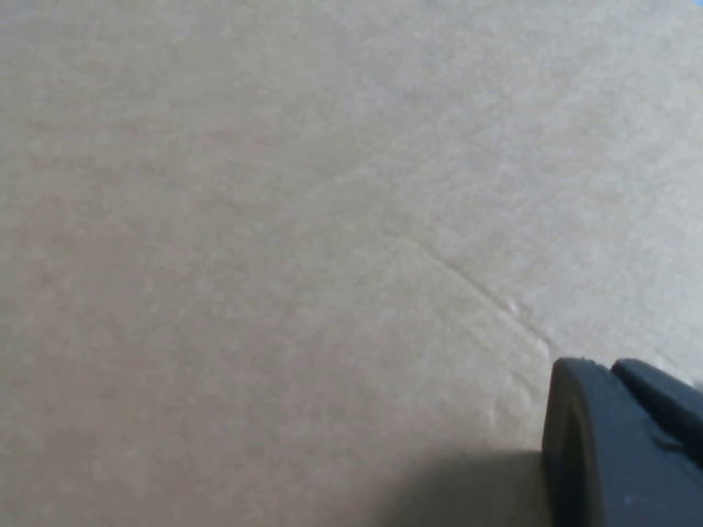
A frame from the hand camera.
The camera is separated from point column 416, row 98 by 7.0 in.
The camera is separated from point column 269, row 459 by 4.4 in.
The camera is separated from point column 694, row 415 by 3.7 in.
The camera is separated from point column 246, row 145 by 6.2 in.
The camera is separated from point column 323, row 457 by 4.4 in.
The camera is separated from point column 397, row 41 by 7.6 in.
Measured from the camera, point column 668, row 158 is 7.0 in away.
